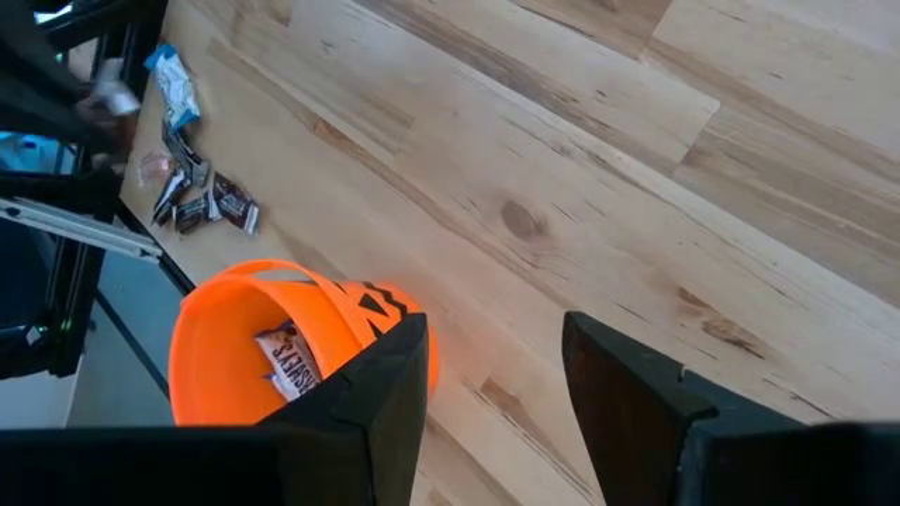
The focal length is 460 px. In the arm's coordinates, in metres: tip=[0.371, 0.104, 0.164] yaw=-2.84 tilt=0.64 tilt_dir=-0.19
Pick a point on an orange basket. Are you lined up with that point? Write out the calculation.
Orange basket: at (342, 314)
Going straight down, the gripper lands at: (647, 268)
Offset right in the image ≈ -0.136 m
Offset up in the image ≈ -0.024 m
Image right, in the arm's axes = (cos(yaw), sin(yaw)) = (cos(-2.84), sin(-2.84)) = (-0.955, -0.297)
Image up, in the arm's axes = (-sin(yaw), cos(yaw)) = (0.297, -0.955)
Move = offset right * image right + offset up * image up = -0.136 * (-0.955, -0.297) + (-0.024) * (0.297, -0.955) = (0.123, 0.063) m
New position = tip + move = (0.371, 0.104) + (0.123, 0.063) = (0.494, 0.167) m
Distance to move = sqrt(0.123^2 + 0.063^2) = 0.138 m
Lined up (within 0.02 m)? 0.138 >= 0.02, so no
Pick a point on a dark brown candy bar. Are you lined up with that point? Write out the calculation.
Dark brown candy bar: at (239, 210)
Going straight down, the gripper lands at: (647, 268)
Offset right in the image ≈ -0.342 m
Offset up in the image ≈ 0.036 m
Image right, in the arm's axes = (cos(yaw), sin(yaw)) = (cos(-2.84), sin(-2.84)) = (-0.955, -0.297)
Image up, in the arm's axes = (-sin(yaw), cos(yaw)) = (0.297, -0.955)
Move = offset right * image right + offset up * image up = -0.342 * (-0.955, -0.297) + 0.036 * (0.297, -0.955) = (0.337, 0.067) m
New position = tip + move = (0.371, 0.104) + (0.337, 0.067) = (0.708, 0.171) m
Distance to move = sqrt(0.337^2 + 0.067^2) = 0.344 m
Lined up (within 0.02 m)? 0.344 >= 0.02, so no
